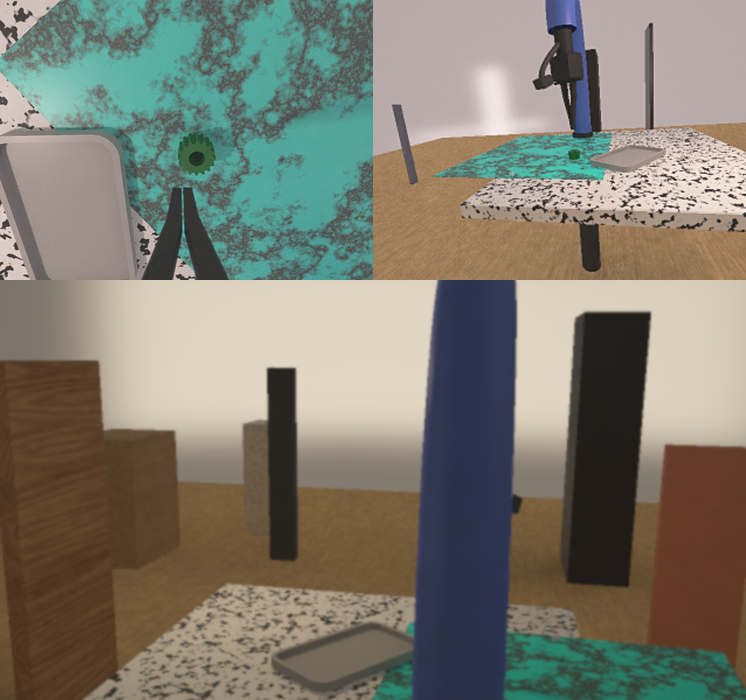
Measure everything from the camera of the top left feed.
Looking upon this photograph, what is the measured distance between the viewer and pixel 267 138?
21.2 cm

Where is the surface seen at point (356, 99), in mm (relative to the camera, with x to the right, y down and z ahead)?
(148, -35, 200)

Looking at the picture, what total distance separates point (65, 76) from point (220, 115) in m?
0.135

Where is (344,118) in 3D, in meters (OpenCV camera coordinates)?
(0.142, -0.019, 0.207)

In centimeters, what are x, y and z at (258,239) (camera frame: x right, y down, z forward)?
(8.1, 11.0, 25.6)

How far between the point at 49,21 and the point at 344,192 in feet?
1.009

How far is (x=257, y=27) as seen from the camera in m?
0.179

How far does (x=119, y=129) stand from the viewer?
8.17 inches

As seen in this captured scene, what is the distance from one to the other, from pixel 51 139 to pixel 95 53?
8.2cm

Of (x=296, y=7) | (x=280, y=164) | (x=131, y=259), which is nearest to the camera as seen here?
(x=296, y=7)

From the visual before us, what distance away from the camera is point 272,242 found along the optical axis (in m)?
0.258

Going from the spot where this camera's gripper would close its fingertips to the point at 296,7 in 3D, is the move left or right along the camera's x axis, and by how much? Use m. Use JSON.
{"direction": "right", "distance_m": 0.086}

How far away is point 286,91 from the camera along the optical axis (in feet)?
0.647

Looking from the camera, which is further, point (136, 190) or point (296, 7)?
point (136, 190)

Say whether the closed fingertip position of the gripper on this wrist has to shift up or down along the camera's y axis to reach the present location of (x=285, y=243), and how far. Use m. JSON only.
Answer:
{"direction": "down", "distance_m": 0.085}

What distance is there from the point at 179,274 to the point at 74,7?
0.289m

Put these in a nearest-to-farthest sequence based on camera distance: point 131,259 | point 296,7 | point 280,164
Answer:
point 296,7
point 280,164
point 131,259

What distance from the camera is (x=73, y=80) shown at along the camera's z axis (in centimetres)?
19.1

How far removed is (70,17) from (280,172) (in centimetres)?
22.5

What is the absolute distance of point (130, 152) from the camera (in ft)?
0.707

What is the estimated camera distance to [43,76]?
190mm

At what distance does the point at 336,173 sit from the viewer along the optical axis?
22.7 cm

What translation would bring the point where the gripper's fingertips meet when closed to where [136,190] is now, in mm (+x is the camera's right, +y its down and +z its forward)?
(-48, 19, 98)

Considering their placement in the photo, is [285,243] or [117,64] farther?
[285,243]

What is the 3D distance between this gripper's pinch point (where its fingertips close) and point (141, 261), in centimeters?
17.9

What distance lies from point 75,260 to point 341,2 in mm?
351
